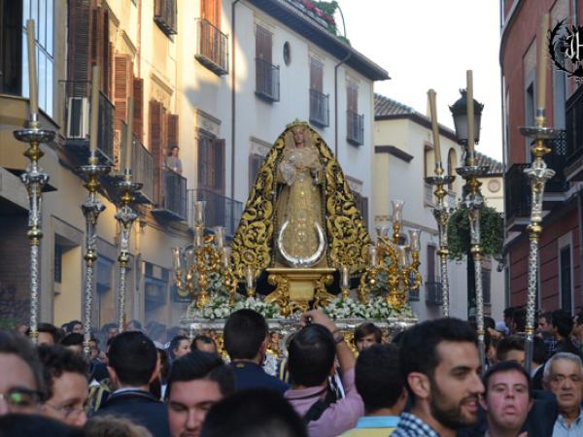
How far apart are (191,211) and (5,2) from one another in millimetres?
14724

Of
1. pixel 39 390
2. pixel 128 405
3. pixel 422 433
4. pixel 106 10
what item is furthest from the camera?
pixel 106 10

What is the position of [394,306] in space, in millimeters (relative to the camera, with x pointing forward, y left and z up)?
(13071, -903, -768)

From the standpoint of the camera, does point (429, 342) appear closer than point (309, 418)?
Yes

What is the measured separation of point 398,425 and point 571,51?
16629 mm

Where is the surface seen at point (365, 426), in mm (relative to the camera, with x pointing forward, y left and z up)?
(5467, -271, -761)

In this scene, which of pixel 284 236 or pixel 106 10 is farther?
pixel 106 10

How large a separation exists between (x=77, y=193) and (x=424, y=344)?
17523mm

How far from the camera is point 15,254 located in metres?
17.9

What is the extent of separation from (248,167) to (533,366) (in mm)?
26336

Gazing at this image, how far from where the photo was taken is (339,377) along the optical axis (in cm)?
815

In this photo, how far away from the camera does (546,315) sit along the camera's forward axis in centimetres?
1449

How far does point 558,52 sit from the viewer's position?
21.4 meters

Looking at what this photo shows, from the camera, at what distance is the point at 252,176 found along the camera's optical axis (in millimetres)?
35291

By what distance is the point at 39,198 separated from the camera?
9334 mm

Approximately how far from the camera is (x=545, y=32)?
880 cm

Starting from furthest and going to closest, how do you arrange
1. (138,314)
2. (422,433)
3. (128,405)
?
(138,314) > (128,405) > (422,433)

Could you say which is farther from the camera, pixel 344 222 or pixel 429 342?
pixel 344 222

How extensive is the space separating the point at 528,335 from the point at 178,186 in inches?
825

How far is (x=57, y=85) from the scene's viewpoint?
762 inches

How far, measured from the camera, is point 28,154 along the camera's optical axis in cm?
930

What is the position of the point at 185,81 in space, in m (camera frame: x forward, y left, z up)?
(30.99, 2.20, 2.84)

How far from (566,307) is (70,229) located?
7.67 meters
